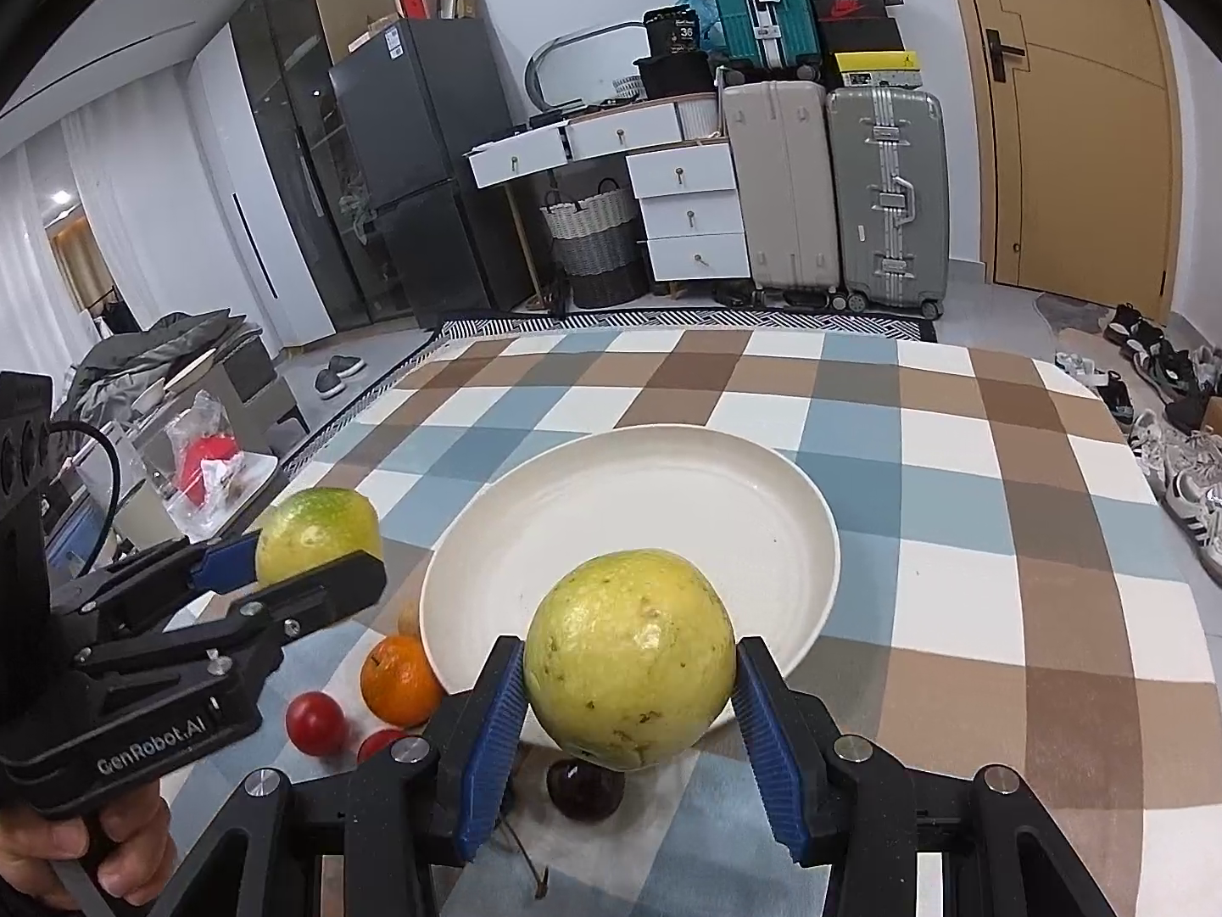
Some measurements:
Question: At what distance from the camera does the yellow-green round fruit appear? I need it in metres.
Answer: 0.102

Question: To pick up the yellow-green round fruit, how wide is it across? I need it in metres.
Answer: 0.048

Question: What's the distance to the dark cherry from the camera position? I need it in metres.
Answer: 0.190

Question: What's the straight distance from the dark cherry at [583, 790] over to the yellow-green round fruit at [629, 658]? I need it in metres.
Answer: 0.121

